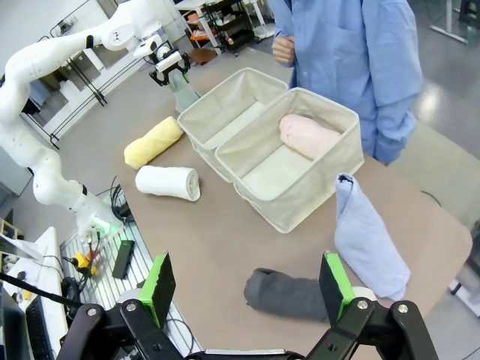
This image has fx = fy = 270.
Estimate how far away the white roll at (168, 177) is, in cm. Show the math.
Real size ≈ 7.9 cm
Edge pixels: (166, 195), (170, 167)
Size in the image = √((170 - 166)² + (195 - 167)²) = 28 px
Depth = focal length × real size / size in the image = 270 × 7.9 / 28 = 76.2 cm
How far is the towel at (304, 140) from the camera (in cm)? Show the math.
Real size ≈ 8.6 cm
Edge pixels: (299, 152), (314, 121)
Size in the image = √((314 - 299)² + (152 - 121)²) = 34 px
Depth = focal length × real size / size in the image = 270 × 8.6 / 34 = 68.3 cm
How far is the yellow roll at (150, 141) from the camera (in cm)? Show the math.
Real size ≈ 8.2 cm
Edge pixels: (145, 134), (159, 153)
Size in the image = √((159 - 145)² + (153 - 134)²) = 24 px
Depth = focal length × real size / size in the image = 270 × 8.2 / 24 = 92.2 cm
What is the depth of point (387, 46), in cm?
47.2
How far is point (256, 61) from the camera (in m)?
2.769
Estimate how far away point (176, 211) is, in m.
0.762
